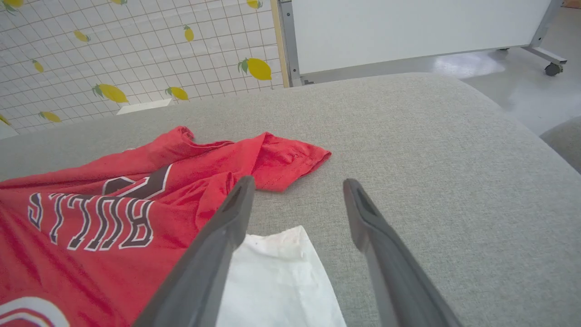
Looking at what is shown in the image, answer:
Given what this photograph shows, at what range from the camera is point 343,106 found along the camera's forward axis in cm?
32.8

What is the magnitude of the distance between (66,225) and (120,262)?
0.084m

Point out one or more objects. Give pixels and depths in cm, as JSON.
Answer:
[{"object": "lemon-patterned wall", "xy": [113, 54], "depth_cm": 76.7}, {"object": "garment", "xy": [91, 227], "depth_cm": 20.6}, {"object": "white wheeled board", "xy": [408, 27], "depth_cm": 94.8}]

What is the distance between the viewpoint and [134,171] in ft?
0.795

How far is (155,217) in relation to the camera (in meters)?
0.201

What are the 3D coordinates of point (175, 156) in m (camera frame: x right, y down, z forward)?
(-0.127, -0.006, 0.244)

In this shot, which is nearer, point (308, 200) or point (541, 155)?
point (308, 200)

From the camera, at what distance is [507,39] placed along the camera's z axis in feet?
3.285

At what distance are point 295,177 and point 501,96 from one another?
112.0 centimetres

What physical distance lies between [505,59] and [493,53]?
0.074m

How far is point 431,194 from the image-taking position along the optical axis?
208mm

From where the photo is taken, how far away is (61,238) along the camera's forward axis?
0.663 ft

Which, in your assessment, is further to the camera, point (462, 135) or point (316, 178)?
point (462, 135)

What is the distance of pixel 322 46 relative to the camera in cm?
98.0

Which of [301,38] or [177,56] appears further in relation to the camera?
[301,38]

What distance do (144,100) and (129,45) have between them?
21.9 cm

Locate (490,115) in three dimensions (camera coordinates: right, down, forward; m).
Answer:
(0.263, -0.063, 0.290)

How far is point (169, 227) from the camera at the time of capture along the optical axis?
0.198m
